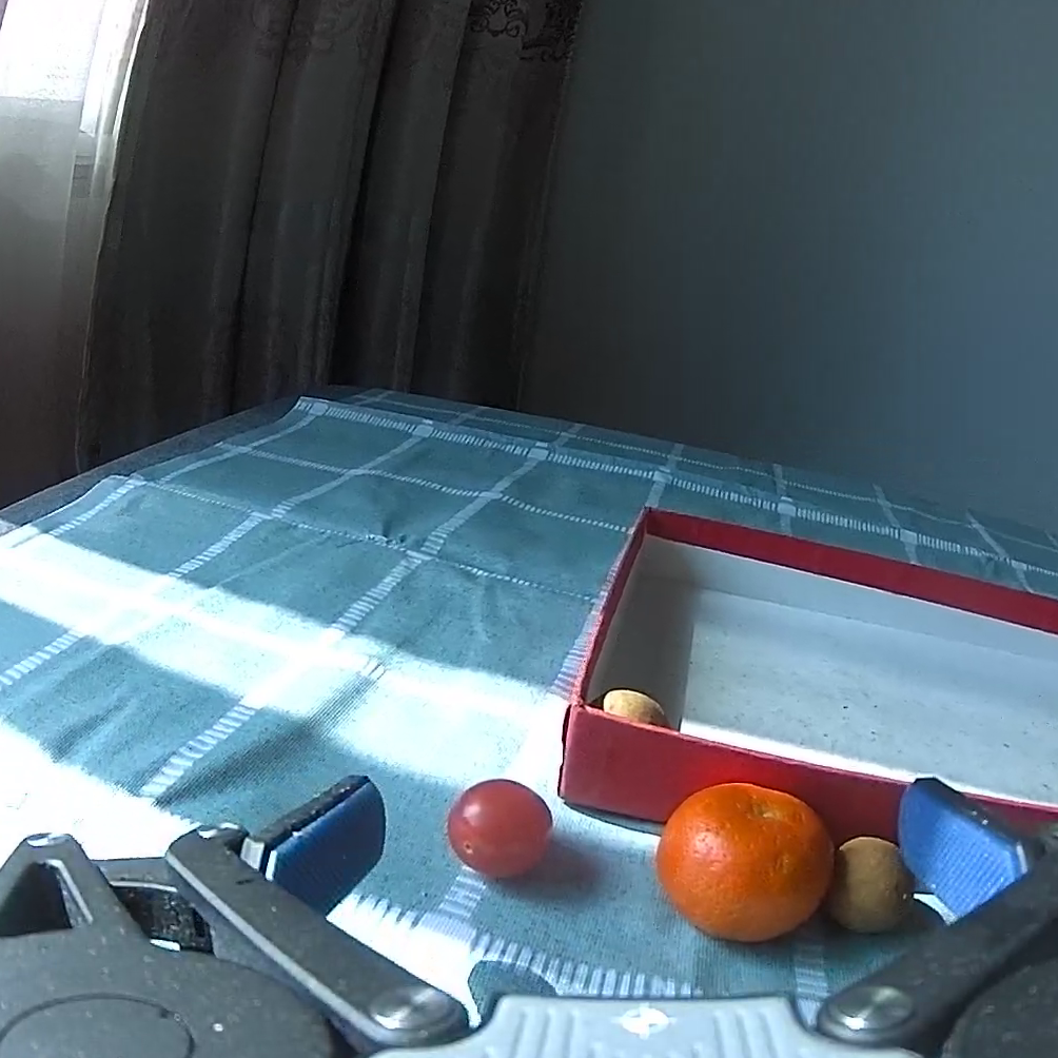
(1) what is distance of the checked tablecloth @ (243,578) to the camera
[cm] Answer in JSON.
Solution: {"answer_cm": 30.4}
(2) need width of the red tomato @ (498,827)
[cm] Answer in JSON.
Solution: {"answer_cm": 2.6}
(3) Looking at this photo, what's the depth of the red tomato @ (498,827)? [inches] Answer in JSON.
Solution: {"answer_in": 7.2}
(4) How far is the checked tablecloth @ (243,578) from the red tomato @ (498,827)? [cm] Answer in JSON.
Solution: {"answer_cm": 19.1}
